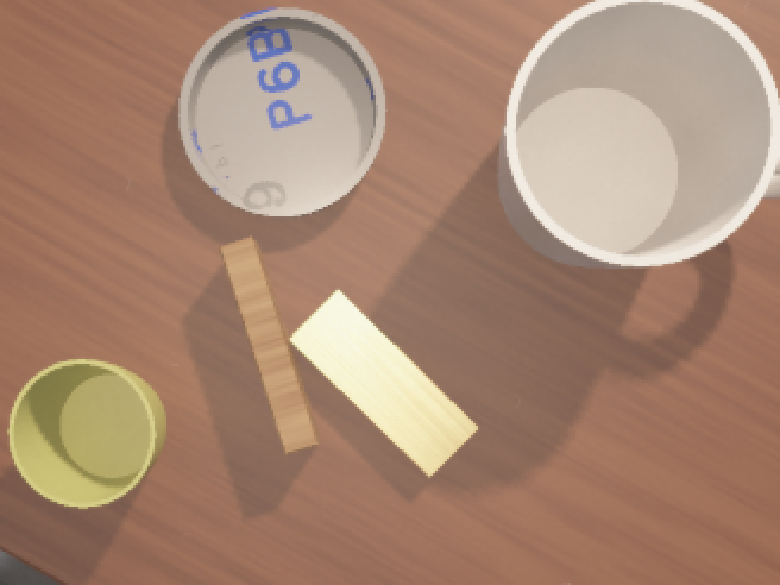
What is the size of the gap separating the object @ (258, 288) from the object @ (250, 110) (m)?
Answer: ~0.01 m
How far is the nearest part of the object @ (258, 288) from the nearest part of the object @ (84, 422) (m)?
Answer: ~0.03 m
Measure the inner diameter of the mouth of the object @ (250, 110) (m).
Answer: ~0.06 m
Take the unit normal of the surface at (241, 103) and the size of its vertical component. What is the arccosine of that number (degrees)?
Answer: ~0°
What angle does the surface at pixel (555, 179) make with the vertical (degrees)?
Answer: ~90°
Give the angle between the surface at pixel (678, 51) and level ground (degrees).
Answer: ~85°
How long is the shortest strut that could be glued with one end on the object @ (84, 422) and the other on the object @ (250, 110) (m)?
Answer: ~0.07 m
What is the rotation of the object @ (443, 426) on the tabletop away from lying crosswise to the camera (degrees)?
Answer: ~44°
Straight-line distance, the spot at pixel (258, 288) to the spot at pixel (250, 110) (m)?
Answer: ~0.07 m
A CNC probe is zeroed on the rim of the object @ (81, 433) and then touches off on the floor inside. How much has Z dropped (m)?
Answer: ~0.03 m
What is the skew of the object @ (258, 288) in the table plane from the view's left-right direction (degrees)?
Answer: ~72°
